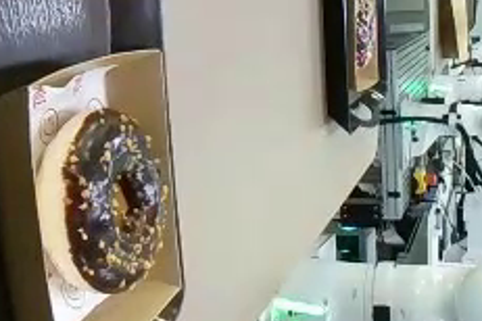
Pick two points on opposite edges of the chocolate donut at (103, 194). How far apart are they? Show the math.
Physical size ≈ 9.2 cm
Edge pixels: (102, 109), (102, 292)
Size in the image = 292 - 109 = 183 px
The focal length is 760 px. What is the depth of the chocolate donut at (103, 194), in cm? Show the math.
Distance from the camera = focal length × physical size / size in the image = 760 × 9.2 / 183 = 38.2 cm
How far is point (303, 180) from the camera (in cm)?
85.2
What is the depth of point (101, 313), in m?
0.377
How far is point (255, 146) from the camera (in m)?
0.698
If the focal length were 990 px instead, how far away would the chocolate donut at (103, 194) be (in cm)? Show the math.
Distance from the camera = focal length × physical size / size in the image = 990 × 9.2 / 183 = 49.8 cm
